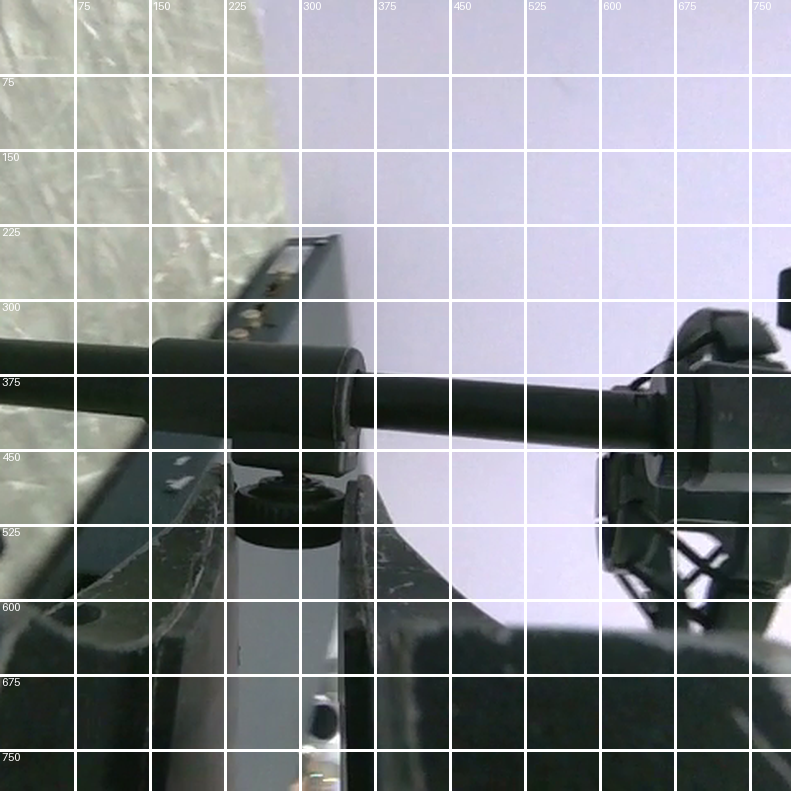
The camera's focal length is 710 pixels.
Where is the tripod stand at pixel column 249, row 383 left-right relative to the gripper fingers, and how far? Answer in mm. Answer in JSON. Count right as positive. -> {"right_mm": -9}
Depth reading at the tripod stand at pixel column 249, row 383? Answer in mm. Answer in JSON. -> {"answer_mm": 138}
